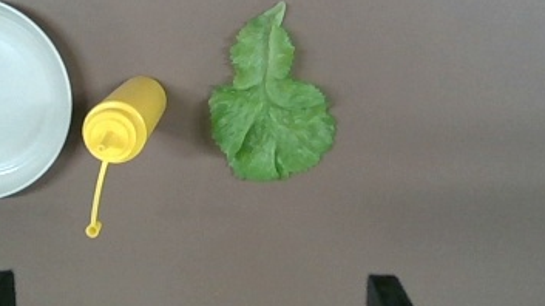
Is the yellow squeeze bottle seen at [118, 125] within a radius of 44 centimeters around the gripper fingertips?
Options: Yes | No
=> Yes
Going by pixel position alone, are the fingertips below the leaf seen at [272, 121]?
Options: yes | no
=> yes
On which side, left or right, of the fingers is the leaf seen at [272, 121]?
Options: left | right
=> right
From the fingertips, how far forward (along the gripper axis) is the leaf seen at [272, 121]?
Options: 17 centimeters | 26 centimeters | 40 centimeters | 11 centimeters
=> 40 centimeters
